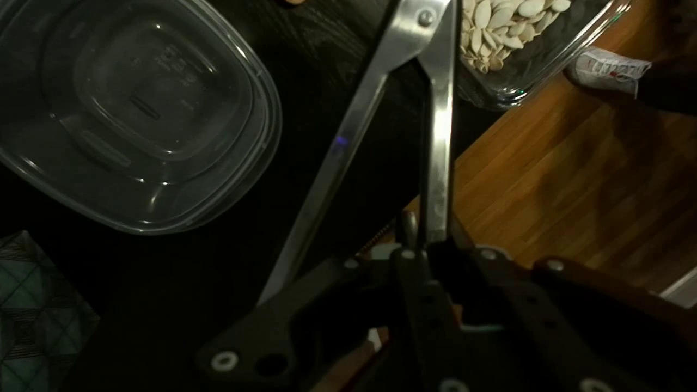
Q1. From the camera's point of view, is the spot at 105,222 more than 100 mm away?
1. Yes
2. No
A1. 1.

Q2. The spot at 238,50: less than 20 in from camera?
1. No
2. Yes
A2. 2.

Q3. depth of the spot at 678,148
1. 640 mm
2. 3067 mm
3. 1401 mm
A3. 3.

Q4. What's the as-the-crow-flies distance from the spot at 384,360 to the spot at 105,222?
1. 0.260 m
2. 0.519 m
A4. 1.

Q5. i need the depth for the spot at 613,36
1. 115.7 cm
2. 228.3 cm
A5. 1.

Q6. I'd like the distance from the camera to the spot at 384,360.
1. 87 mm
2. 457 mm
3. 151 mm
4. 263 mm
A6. 1.

